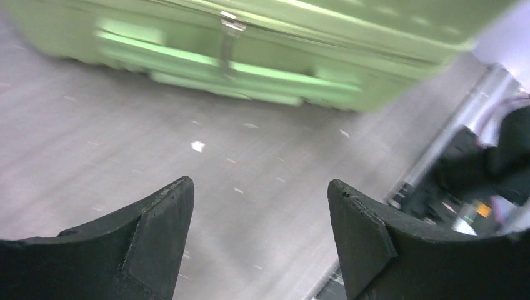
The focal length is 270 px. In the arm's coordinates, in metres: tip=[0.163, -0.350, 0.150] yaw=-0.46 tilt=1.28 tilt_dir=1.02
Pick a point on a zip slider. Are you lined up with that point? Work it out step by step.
Zip slider: pixel (234, 27)
Going straight down, the gripper lands at: (220, 218)
Gap right in the image ≈ -0.018 m, ignoring height (the point only appears right of the landing spot because of the viewpoint)
Gap up in the image ≈ 0.116 m
Image right, in the arm's axes = (cos(yaw), sin(yaw)) = (cos(-0.46), sin(-0.46)) = (0.896, -0.444)
Image up, in the arm's axes = (-sin(yaw), cos(yaw)) = (0.444, 0.896)
Move = gap right × image right + gap up × image up = -0.018 × (0.896, -0.444) + 0.116 × (0.444, 0.896) = (0.035, 0.112) m
Goal = tip + move = (0.163, -0.350) + (0.035, 0.112) = (0.198, -0.238) m
Distance to move = √(0.035² + 0.112²) = 0.117 m
Lined up (within 0.02 m)? 0.117 ≥ 0.02, so no
